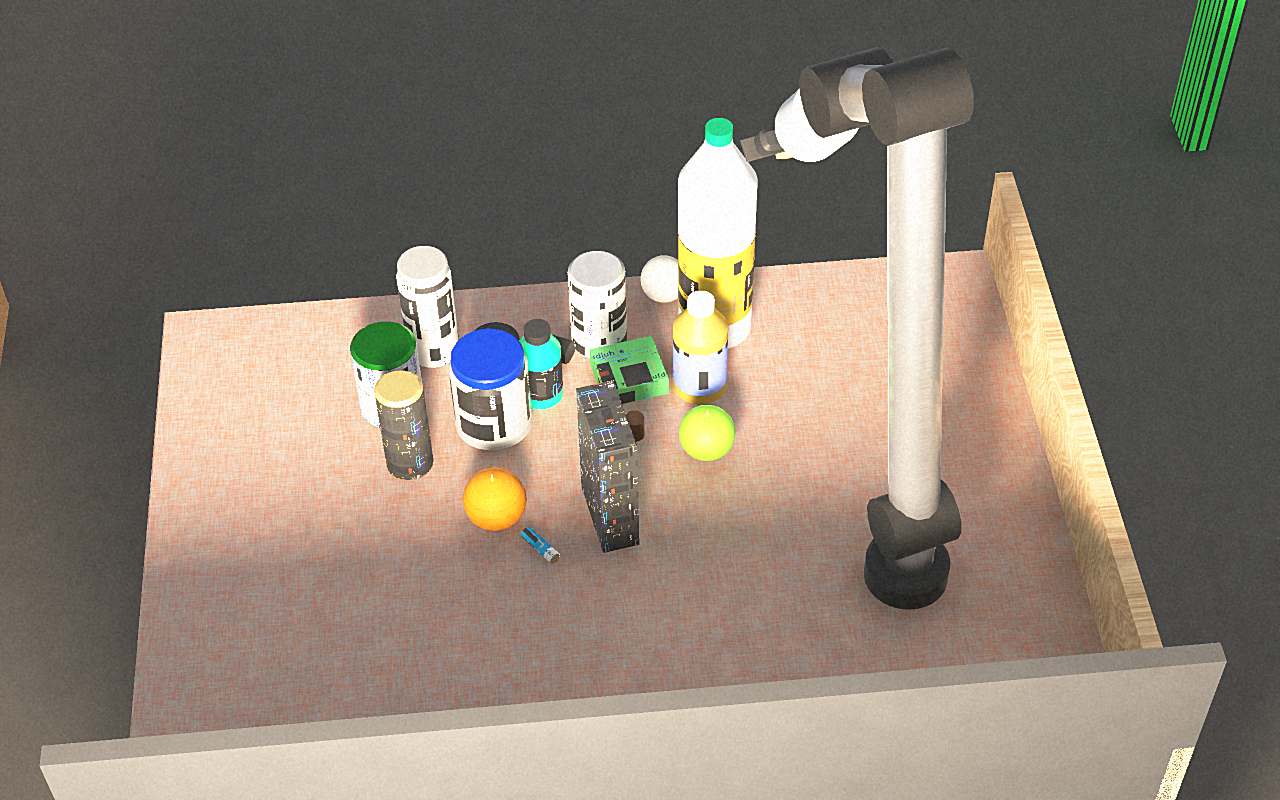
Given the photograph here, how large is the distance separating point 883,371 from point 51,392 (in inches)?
65.80

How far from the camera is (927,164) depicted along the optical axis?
178.3 centimetres

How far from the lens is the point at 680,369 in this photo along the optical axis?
2.300 metres

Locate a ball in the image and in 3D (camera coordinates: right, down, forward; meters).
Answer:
(661,279), at (0.026, -0.144, 2.397)

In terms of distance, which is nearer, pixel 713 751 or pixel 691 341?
pixel 713 751

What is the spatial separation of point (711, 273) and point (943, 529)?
42.4 cm

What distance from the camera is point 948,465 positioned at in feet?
7.439

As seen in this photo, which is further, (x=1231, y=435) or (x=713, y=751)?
(x=1231, y=435)

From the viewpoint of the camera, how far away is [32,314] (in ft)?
11.637

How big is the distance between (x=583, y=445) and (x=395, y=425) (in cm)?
20.7

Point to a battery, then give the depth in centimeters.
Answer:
[540,545], 218.4 centimeters

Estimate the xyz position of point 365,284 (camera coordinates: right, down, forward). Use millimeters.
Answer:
(-489, -206, 3585)

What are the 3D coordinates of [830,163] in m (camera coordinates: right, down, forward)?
(0.358, -0.444, 3.777)

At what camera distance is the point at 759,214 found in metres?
3.690

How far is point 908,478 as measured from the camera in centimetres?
202.0

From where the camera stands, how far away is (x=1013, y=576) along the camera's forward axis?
2.166 metres

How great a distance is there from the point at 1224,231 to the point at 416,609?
2.051 meters

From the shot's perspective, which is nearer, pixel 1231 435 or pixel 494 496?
pixel 494 496

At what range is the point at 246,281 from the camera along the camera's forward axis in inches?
141.48
